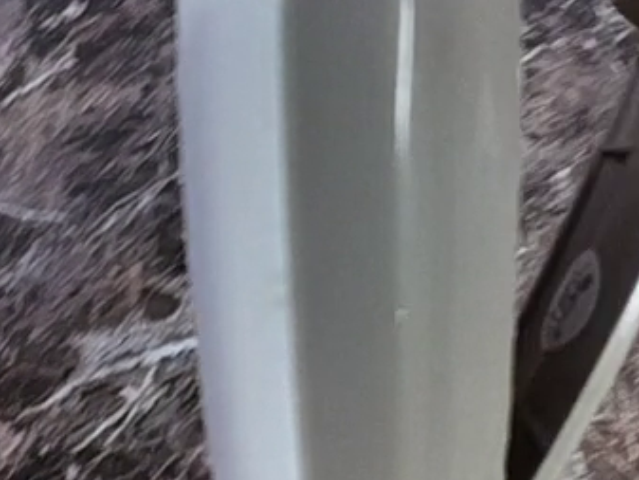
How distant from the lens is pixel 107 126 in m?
0.294

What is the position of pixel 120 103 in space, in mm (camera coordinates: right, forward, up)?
(-97, 301, 65)

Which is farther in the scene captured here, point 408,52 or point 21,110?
point 21,110

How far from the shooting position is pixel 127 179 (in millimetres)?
285

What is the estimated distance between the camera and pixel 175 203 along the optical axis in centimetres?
28.4

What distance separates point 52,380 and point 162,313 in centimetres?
5.3

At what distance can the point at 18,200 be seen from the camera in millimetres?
271

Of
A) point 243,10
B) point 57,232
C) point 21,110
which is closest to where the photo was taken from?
point 243,10

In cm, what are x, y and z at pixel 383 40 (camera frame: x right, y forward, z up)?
(0.3, 3.3, 1.0)

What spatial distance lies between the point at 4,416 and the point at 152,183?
121 mm

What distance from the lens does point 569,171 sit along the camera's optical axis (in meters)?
0.332

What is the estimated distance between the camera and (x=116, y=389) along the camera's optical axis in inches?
9.65

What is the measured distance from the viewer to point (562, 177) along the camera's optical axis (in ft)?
1.079

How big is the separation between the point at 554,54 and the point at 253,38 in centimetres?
38.4

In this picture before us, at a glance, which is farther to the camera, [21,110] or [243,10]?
[21,110]

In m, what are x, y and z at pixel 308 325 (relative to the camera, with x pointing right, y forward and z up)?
(-0.001, 0.035, -0.005)

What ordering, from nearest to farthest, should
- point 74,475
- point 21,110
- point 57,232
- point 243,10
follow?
point 243,10 → point 74,475 → point 57,232 → point 21,110

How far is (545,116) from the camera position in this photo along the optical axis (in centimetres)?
34.6

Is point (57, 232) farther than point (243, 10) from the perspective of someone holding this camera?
Yes

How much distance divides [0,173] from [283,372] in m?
0.281

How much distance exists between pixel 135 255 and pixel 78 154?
2.27 inches

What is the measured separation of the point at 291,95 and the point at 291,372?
1.5 cm

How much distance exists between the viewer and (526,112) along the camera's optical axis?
349mm
